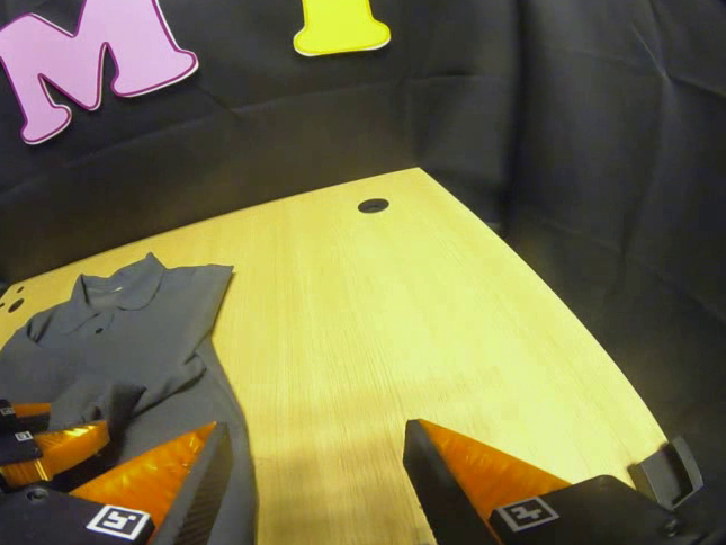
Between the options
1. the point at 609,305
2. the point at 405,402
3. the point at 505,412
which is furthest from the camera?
the point at 609,305

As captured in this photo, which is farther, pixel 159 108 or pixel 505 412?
pixel 159 108

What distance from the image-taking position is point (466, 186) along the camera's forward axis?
72.0 cm

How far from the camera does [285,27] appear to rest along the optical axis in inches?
16.86

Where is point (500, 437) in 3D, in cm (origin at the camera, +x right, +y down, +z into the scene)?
(10.9, 13.9, 23.4)

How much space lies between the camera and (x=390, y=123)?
62.1 centimetres

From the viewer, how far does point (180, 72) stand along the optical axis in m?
0.430

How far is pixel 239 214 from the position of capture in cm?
66.6

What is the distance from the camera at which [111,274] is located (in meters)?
0.567

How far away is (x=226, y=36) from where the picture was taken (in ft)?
1.349

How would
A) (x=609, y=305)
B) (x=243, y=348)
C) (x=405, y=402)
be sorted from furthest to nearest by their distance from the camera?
(x=609, y=305) → (x=243, y=348) → (x=405, y=402)

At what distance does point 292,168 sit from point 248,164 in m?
0.083

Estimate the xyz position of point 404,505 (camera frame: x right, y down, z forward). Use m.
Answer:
(0.037, 0.183, 0.204)

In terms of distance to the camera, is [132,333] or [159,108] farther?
[159,108]

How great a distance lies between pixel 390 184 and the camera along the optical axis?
65.4 cm

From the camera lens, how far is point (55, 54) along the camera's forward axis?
0.996ft

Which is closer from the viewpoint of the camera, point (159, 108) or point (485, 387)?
point (485, 387)

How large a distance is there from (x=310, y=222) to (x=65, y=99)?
49.9 cm

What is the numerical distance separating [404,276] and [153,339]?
1.050 feet

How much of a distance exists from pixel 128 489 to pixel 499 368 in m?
0.285

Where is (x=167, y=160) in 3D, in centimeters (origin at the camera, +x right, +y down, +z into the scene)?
(-34.1, -23.1, 54.6)

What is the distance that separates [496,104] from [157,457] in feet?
2.450

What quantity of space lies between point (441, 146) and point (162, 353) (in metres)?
0.637
